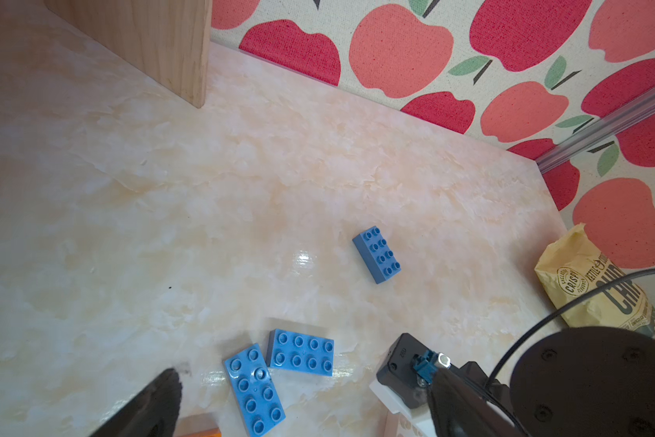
Prompt: Jaw opening for the blue brick at pixel [261, 408]?
Response: Close to 1.3 inches.

Prompt: The blue brick at pixel [261, 408] and the yellow chips bag at pixel [573, 269]: which of them is farther from the lens?
Response: The yellow chips bag, it's more distant.

